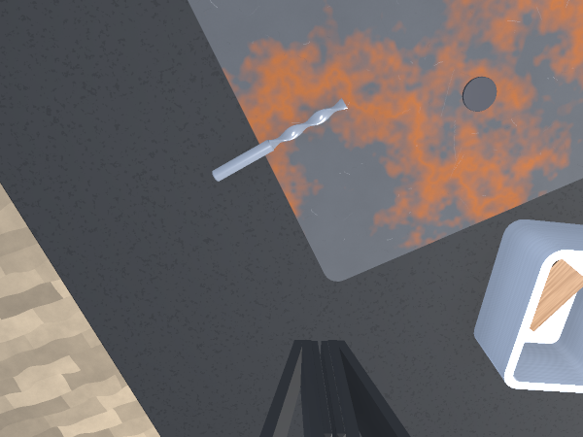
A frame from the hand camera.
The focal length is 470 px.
**Question:** Give me the range from the camera to the bin @ (568,331). (in centimeters)
**Answer:** 38.1 cm

**Question:** what is distance of the block @ (557,291) to the camera
(in centimeters)
**Answer:** 35.5 cm

**Question:** For this image, is the coin @ (479,93) less than 20 cm away from the camera?
**Answer:** nope

**Question:** Is point (21,371) nearer the camera than point (99,228), or is it the reverse?
**Answer:** point (99,228)

**Question:** Which is at less depth: point (272,63) or point (240,254)?
**Answer:** point (272,63)

**Question:** How far away from the viewer does point (538,89) sit in centimeters?
**Answer:** 31.7 cm

**Question:** What distance is point (558,130) from the camera at in centimeters?
**Answer:** 32.8 cm

